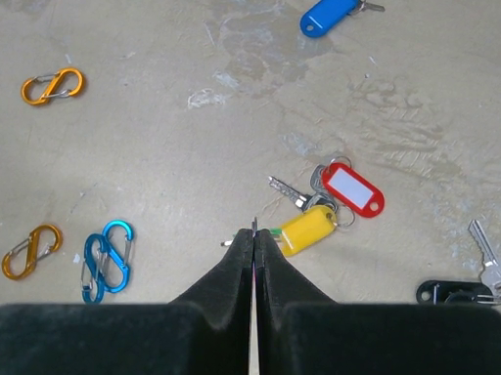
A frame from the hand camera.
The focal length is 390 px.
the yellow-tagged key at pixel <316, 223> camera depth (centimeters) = 27
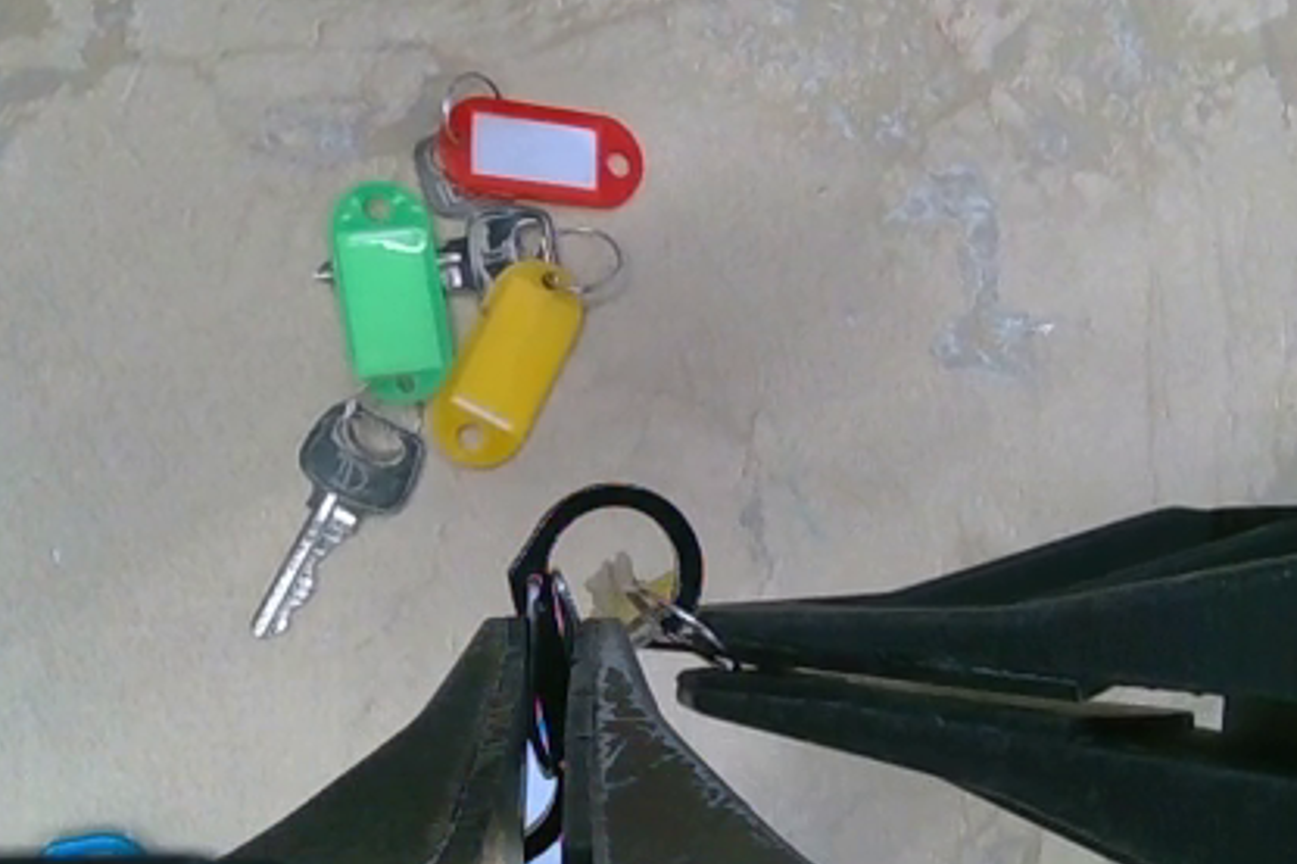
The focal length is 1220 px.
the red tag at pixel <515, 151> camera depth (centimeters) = 27
